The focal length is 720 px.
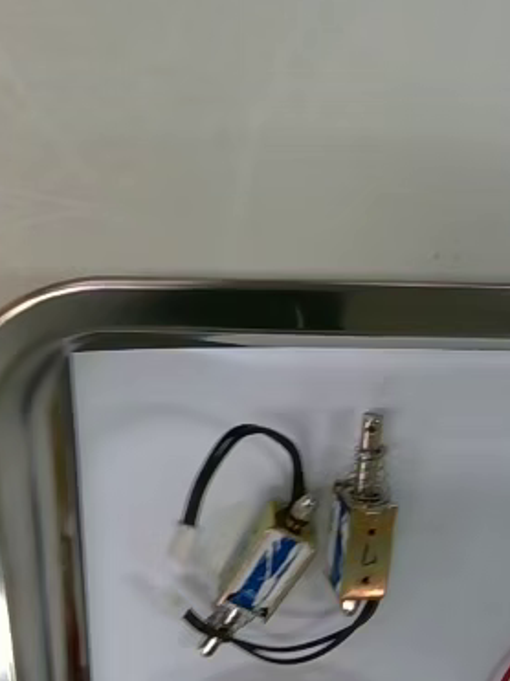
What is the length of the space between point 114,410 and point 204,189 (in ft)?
0.20

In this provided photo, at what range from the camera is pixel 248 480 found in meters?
0.20

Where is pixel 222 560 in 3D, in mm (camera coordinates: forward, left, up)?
(205, 9, -64)

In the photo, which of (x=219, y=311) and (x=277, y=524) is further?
(x=277, y=524)

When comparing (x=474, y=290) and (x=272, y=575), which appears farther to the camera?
(x=272, y=575)

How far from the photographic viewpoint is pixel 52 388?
0.18 m

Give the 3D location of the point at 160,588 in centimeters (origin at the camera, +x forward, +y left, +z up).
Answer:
(20.6, 2.8, -7.3)

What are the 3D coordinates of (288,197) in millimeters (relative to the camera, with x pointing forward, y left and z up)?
(181, -8, 35)

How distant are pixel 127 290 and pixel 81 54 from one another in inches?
2.32

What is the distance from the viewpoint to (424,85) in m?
0.18

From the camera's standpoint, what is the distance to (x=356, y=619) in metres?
0.21

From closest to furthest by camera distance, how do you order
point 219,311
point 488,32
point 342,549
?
point 219,311 → point 488,32 → point 342,549

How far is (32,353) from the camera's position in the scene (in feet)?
0.51

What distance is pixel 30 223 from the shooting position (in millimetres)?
178

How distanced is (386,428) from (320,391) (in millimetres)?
22

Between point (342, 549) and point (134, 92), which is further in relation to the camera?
point (342, 549)

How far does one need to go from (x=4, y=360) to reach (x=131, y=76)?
7.2 centimetres

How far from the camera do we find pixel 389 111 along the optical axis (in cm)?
17.8

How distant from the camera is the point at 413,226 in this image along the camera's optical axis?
186 mm

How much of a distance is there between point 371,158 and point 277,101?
0.087 ft

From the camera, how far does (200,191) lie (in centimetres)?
17.9

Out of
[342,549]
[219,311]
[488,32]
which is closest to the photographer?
[219,311]
